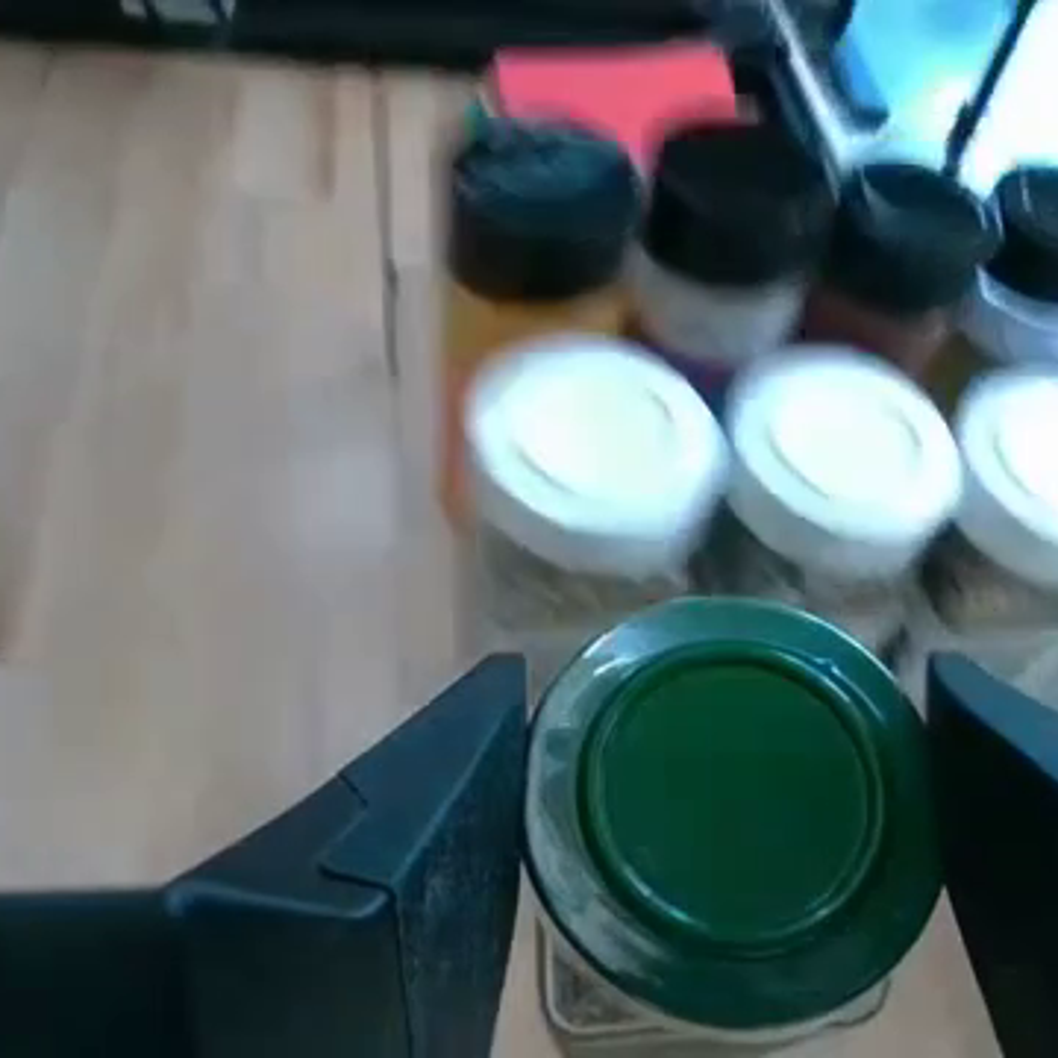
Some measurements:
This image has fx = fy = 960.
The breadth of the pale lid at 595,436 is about 0.045 m.
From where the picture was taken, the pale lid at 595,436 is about 0.170 m away.
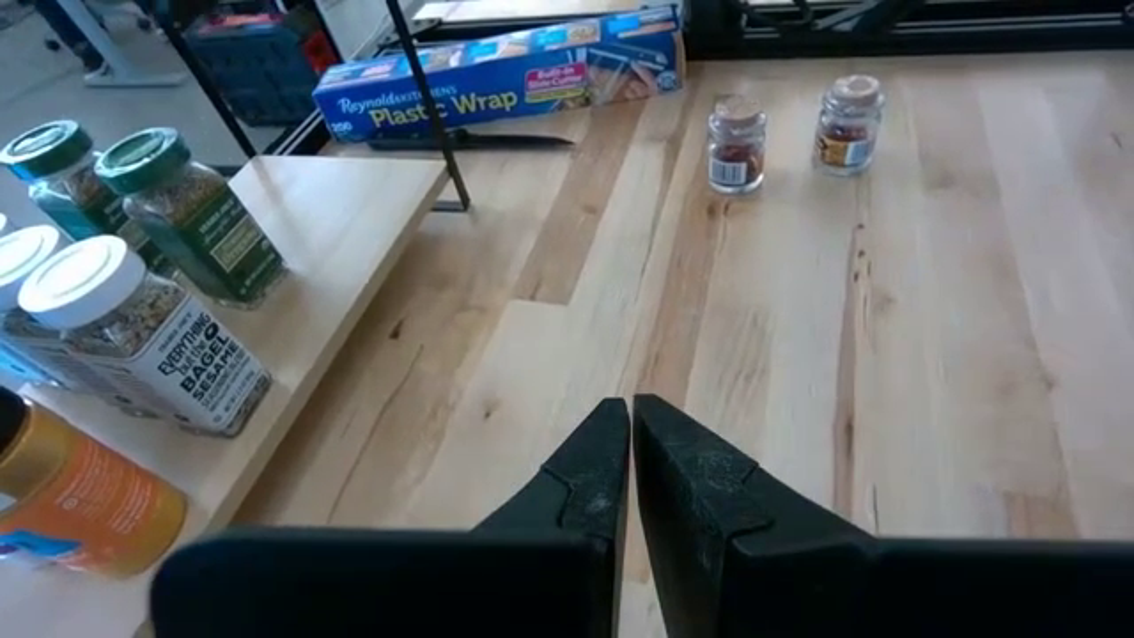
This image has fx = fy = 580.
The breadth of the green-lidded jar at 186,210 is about 0.052 m.
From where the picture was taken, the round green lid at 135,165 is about 0.299 m away.
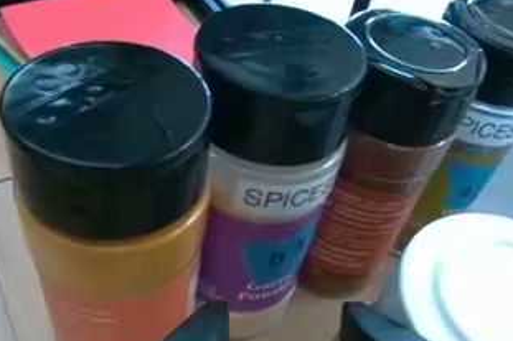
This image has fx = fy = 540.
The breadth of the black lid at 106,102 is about 0.039 m.
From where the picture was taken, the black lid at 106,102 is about 0.112 m away.
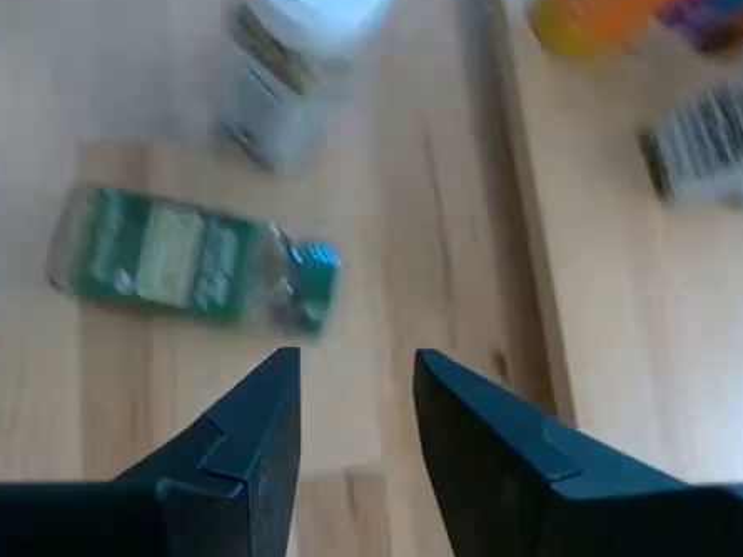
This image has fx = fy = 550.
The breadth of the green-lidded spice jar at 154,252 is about 0.041 m.
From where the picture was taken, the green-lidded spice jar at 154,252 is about 0.203 m away.
